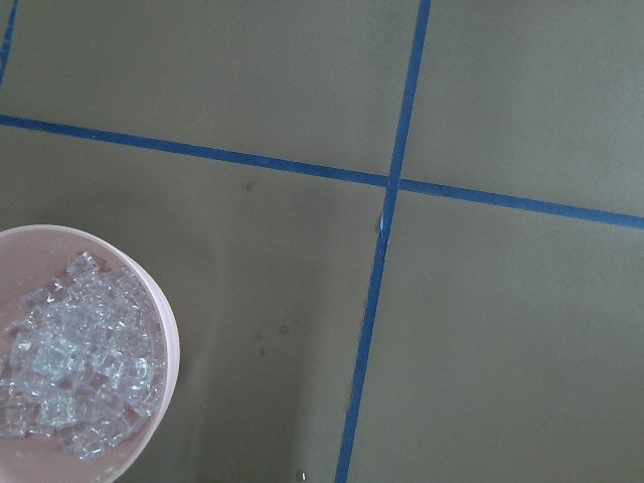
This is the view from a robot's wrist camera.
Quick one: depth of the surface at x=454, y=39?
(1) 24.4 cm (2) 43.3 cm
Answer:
2
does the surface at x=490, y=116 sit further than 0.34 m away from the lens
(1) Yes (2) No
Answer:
1
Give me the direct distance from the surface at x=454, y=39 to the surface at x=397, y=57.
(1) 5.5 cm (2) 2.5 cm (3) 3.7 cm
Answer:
1
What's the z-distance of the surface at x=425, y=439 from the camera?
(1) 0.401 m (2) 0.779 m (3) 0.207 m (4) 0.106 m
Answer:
1
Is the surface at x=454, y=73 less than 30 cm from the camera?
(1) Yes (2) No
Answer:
2
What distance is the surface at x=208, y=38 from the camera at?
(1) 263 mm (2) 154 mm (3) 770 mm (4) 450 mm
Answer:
4
